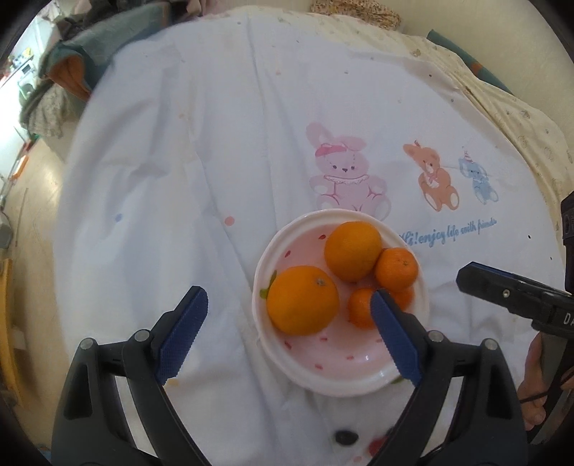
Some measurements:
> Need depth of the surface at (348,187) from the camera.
10.9 inches
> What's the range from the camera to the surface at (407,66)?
19.4 inches
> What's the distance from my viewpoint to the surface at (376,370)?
7.0 inches
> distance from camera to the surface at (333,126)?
12.3 inches
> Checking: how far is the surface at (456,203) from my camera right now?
11.6 inches
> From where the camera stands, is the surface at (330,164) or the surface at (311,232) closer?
the surface at (311,232)
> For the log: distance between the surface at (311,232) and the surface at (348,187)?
3.5 inches
